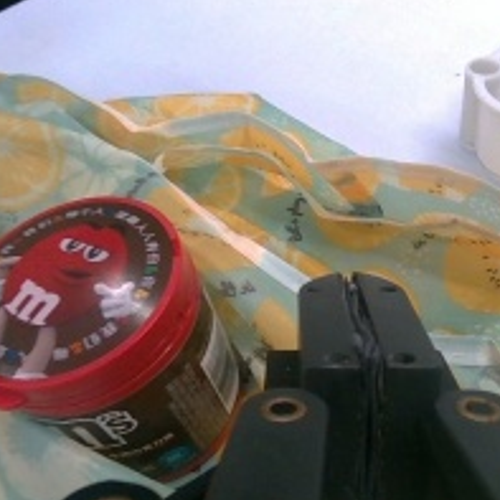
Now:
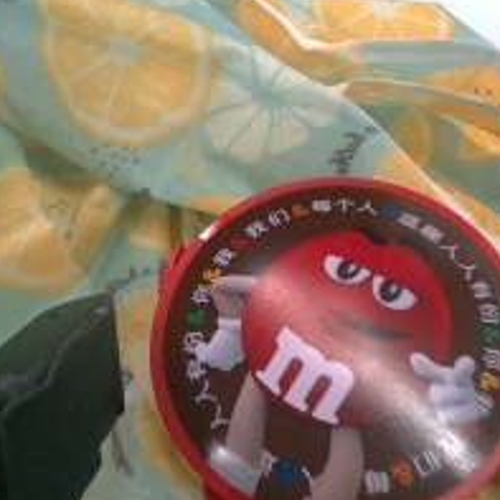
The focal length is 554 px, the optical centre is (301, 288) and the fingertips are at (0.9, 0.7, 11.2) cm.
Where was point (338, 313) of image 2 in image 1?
[60, 267]
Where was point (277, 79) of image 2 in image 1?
[98, 151]
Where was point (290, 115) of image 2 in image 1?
[111, 174]
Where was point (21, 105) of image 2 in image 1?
out of view
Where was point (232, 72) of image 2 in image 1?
[71, 151]
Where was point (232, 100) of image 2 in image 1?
[75, 170]
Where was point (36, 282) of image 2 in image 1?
out of view
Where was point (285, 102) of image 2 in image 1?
[107, 166]
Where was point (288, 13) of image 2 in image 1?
[133, 113]
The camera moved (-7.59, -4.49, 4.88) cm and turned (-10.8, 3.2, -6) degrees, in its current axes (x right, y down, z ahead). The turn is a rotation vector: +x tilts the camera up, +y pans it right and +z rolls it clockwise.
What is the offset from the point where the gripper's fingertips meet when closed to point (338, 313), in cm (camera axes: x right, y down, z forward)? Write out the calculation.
In image 1: (60, 267)
Lens distortion: small
With the camera's turn undone = (60, 267) rotated by (10.8, -3.2, 6) degrees = (24, 130)
Disparity in x = 24 − 338 = -314 px
Pixels from centre = 24 − 301 = -277 px
Depth = (focal length × move right − pixels from centre × move ahead) ÷ disparity = (554 × (-7.59) − (-277) × 4.88) ÷ (-314) = (-4204.86 − (-1351.76)) ÷ (-314) = -2853.1 ÷ (-314) = 9.1 cm
Right of the camera = (x − centre x) × depth ÷ focal length = (338 − 301) × 9.1 ÷ 554 = 0.6 cm
Down from the camera = (y − centre y) × depth ÷ focal length = (313 − 288) × 9.1 ÷ 554 = 0.4 cm
Offset = (right, down, depth) − fingertips = (0.6, 0.4, 9.1) − (0.9, 0.7, 11.2) = (-0.3, -0.3, -2.1) cm
Between the fingers? yes
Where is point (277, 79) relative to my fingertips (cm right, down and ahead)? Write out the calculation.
In image 1: (98, 151)
Lens distortion: small
With the camera's turn undone = (98, 151) rotated by (10.8, -3.2, 6) degrees = (69, 4)
Disparity in x = 69 − 277 = -208 px
Pixels from centre = 69 − 301 = -232 px
Depth = (focal length × move right − pixels from centre × move ahead) ÷ disparity = (554 × (-7.59) − (-232) × 4.88) ÷ (-208) = (-4204.86 − (-1132.16)) ÷ (-208) = -3072.7 ÷ (-208) = 14.8 cm
Right of the camera = (x − centre x) × depth ÷ focal length = (277 − 301) × 14.8 ÷ 554 = -0.6 cm
Down from the camera = (y − centre y) × depth ÷ focal length = (79 − 288) × 14.8 ÷ 554 = -5.6 cm
Offset = (right, down, depth) − fingertips = (-0.6, -5.6, 14.8) − (0.9, 0.7, 11.2) = (-1.5, -6.3, 3.6) cm
Between the fingers? no
